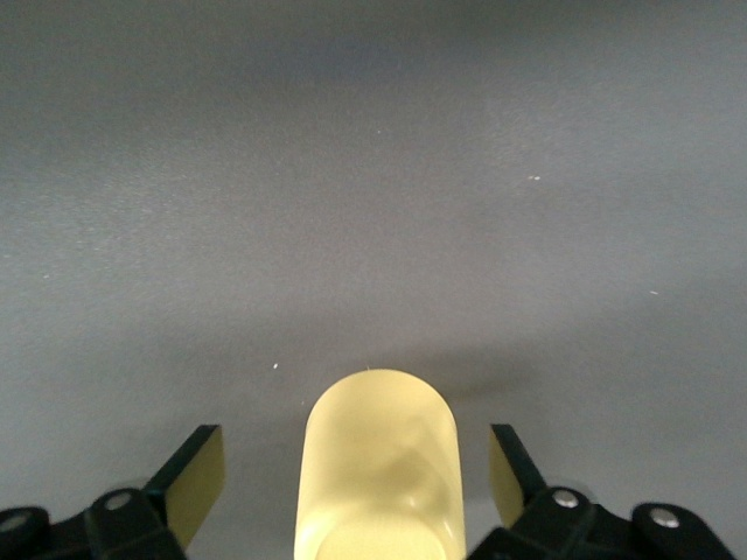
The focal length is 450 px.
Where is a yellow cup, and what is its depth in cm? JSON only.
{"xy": [379, 490], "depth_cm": 14.0}
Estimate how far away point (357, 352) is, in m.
0.216
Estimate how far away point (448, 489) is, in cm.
14.9
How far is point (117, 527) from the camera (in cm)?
9.5
